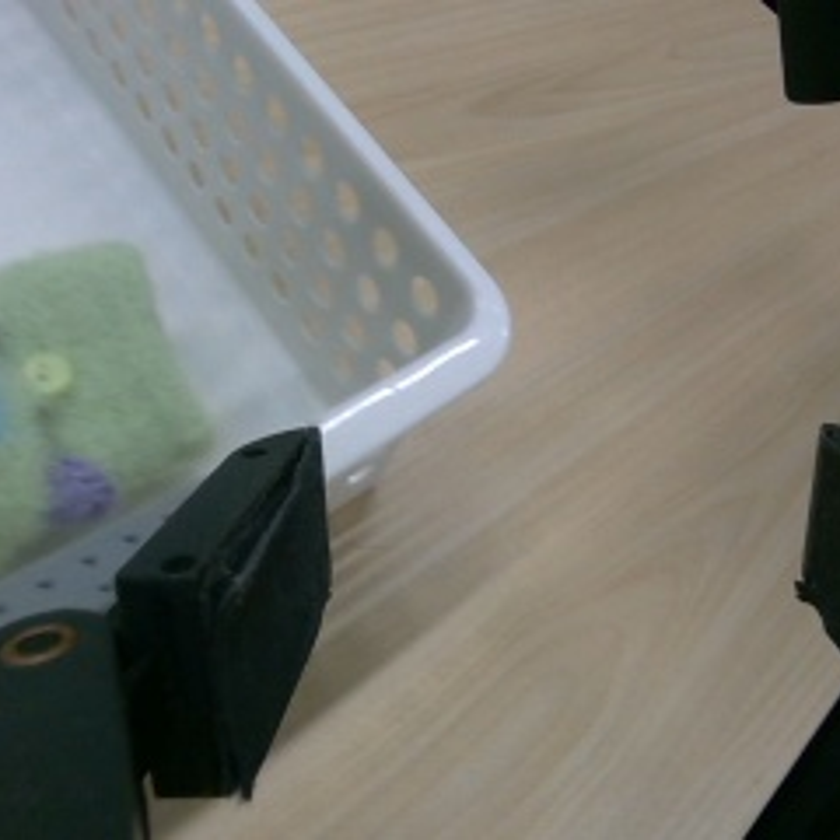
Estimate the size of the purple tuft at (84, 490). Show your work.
True size ≈ 1.2 cm
Opposite edges: (84, 463), (84, 519)
Apparent size = 519 - 463 = 56 px
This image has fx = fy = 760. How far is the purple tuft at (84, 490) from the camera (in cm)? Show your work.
Depth = focal length × true size / apparent size = 760 × 1.2 / 56 = 16.3 cm
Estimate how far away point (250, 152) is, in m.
0.19
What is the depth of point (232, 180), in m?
0.21
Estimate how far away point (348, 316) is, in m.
0.19
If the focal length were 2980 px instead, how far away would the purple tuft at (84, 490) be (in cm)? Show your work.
Depth = focal length × true size / apparent size = 2980 × 1.2 / 56 = 63.9 cm
